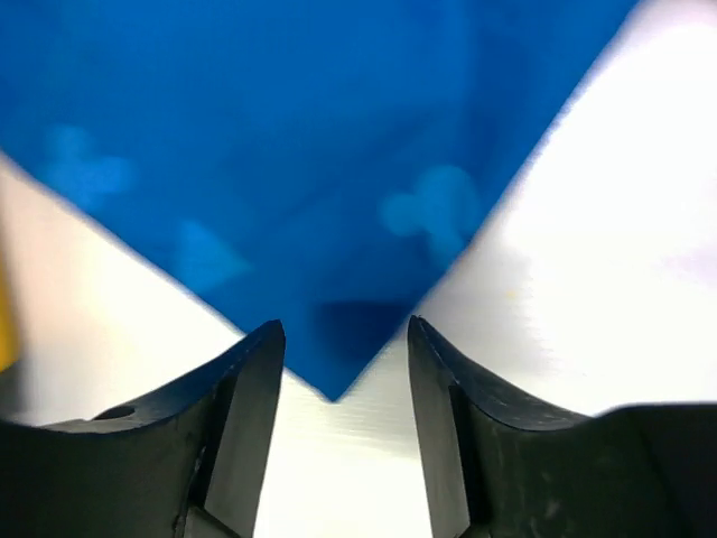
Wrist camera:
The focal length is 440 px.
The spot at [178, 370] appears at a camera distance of 209 mm.
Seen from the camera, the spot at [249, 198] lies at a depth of 172 mm.
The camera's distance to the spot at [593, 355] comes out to 161 mm.
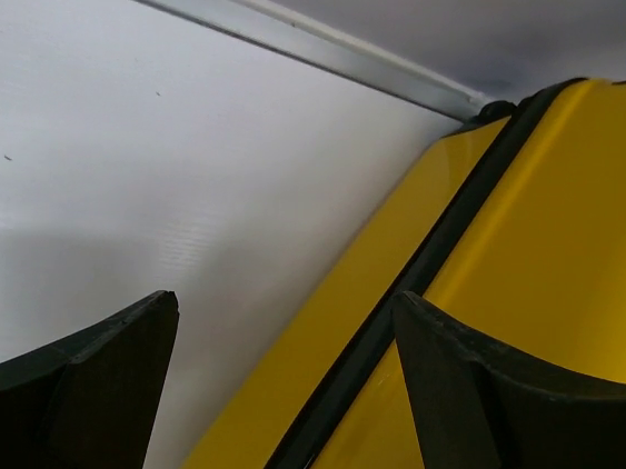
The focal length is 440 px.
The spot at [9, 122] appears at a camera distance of 224 mm.
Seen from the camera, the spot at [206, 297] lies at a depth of 280 mm.
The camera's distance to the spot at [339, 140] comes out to 336 mm.
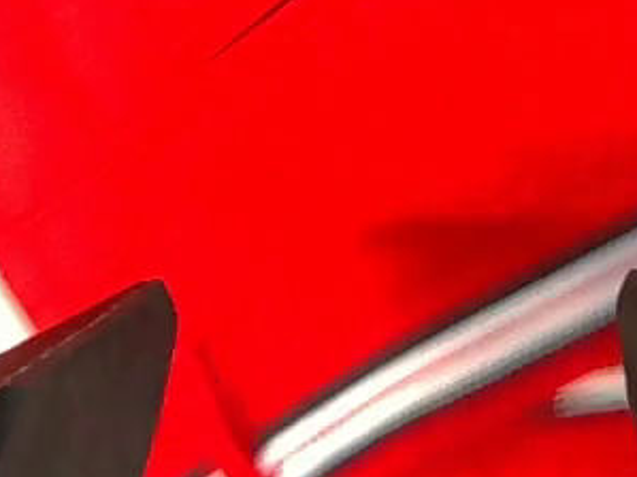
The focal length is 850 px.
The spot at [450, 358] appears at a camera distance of 196 mm.
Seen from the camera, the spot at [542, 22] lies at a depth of 165 mm.
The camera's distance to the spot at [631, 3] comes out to 157 mm.
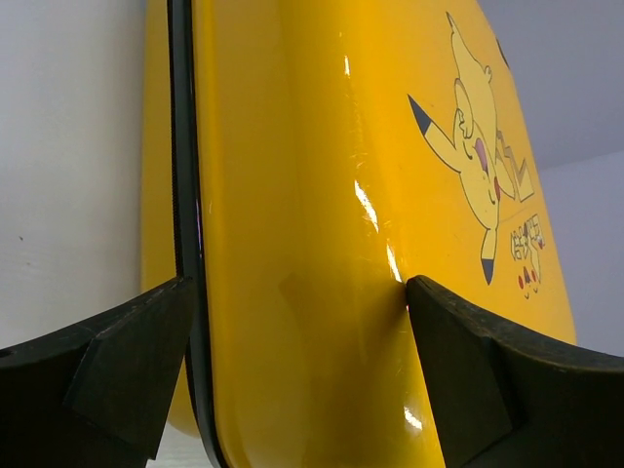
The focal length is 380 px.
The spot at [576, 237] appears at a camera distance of 825 mm.
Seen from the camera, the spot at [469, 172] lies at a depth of 222 mm.
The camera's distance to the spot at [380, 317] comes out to 130 mm.
